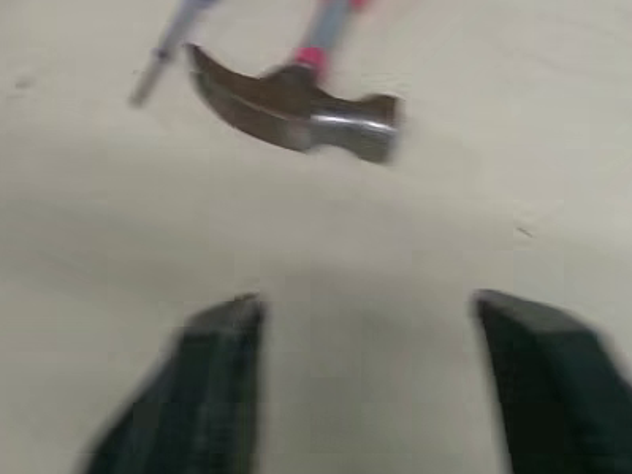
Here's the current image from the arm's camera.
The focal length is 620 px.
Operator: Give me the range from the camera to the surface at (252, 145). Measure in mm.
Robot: 199 mm
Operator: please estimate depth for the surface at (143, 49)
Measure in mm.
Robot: 226 mm
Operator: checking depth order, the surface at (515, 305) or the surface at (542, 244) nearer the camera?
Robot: the surface at (515, 305)
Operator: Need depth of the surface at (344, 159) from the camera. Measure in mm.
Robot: 196 mm
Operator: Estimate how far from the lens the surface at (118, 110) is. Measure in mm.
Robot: 208 mm
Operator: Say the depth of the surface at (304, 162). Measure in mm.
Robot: 195 mm
